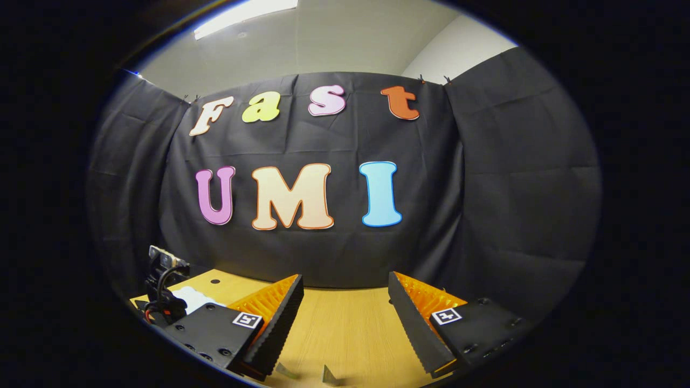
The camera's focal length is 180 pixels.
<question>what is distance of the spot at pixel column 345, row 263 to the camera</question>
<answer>The spot at pixel column 345, row 263 sits about 0.678 m away.</answer>
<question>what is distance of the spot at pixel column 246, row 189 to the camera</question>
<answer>The spot at pixel column 246, row 189 sits about 0.655 m away.</answer>
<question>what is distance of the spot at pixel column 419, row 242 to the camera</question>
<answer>The spot at pixel column 419, row 242 sits about 0.701 m away.</answer>
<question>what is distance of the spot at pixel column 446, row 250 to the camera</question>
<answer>The spot at pixel column 446, row 250 sits about 0.708 m away.</answer>
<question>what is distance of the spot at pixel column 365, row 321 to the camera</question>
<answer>The spot at pixel column 365, row 321 sits about 0.453 m away.</answer>
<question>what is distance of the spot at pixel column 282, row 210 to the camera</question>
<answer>The spot at pixel column 282, row 210 sits about 0.661 m away.</answer>
